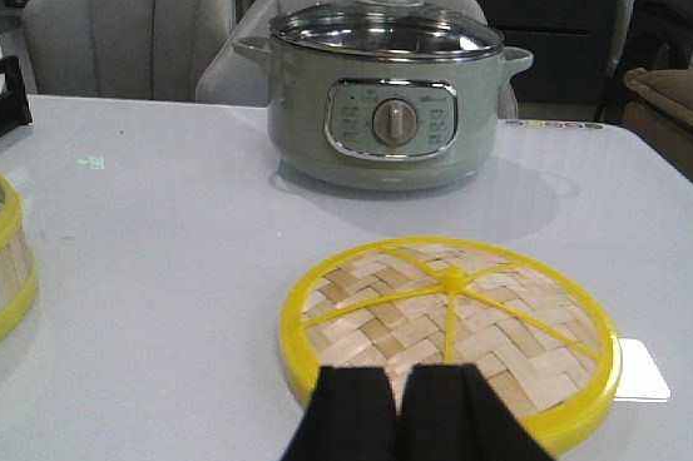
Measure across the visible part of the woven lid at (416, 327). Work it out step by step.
Real size ≈ 21.0 cm
Edges: (287, 301), (619, 368)
Apparent size = sqrt((619 - 287)^2 + (368 - 301)^2) = 339 px
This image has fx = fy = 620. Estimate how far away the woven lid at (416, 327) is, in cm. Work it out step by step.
Depth = focal length * real size / apparent size = 620 * 21.0 / 339 = 38.4 cm
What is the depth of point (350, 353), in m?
0.353
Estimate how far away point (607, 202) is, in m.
0.637
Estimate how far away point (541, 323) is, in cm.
37.8
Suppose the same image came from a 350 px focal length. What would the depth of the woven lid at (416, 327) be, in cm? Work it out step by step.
Depth = focal length * real size / apparent size = 350 * 21.0 / 339 = 21.7 cm
